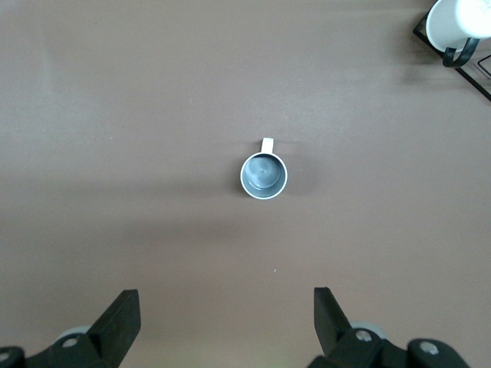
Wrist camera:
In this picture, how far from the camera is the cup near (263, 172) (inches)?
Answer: Somewhere near 24.2 inches.
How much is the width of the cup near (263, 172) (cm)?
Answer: It's about 9.3 centimeters across.
